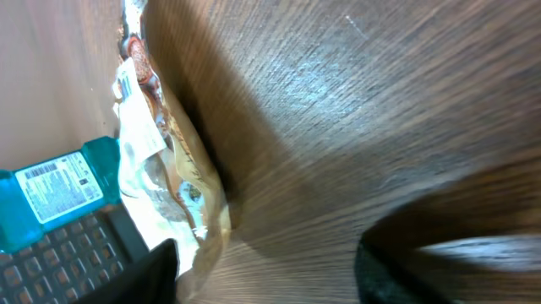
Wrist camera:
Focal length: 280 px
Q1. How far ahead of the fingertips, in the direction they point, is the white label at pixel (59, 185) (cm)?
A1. 15 centimeters from the fingertips.

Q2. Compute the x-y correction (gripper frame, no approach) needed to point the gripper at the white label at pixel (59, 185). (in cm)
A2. You'd move 20 centimeters to the left and 7 centimeters down.

